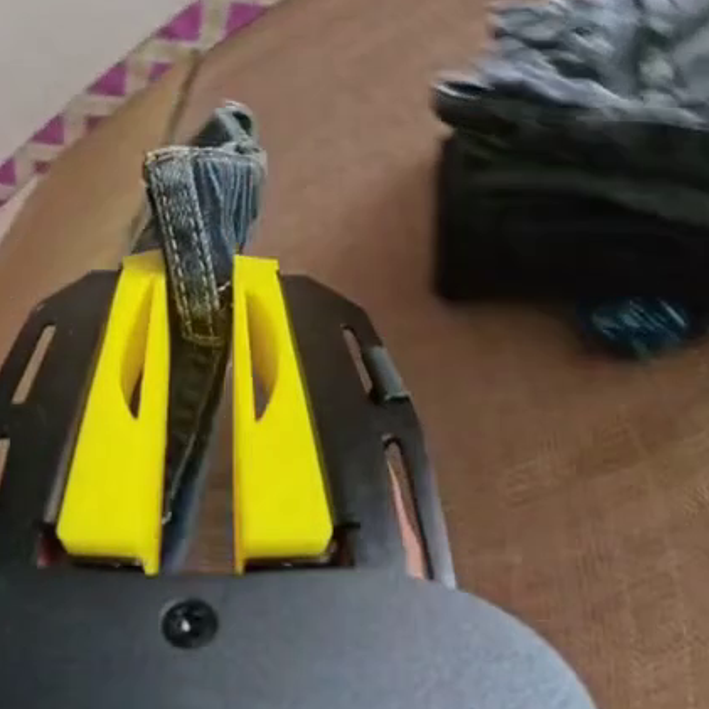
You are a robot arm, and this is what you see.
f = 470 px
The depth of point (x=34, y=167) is 277 cm.
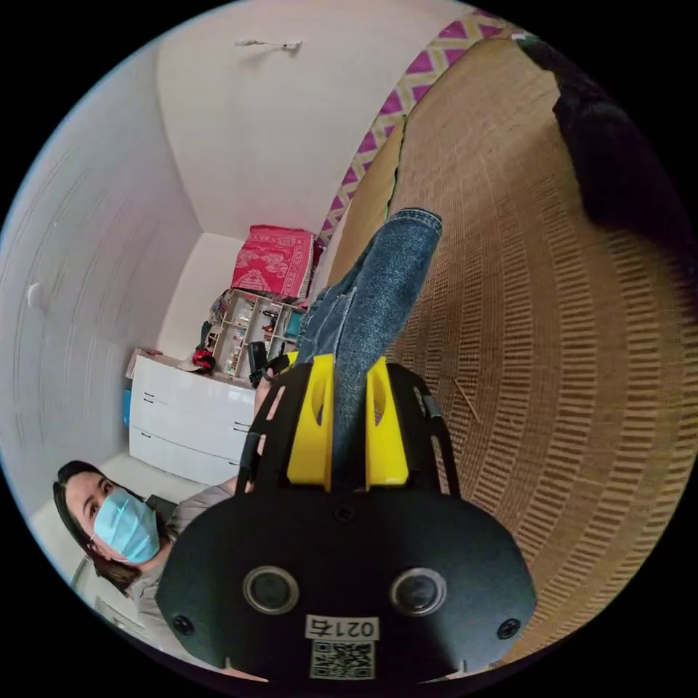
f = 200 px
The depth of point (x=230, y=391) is 342 cm.
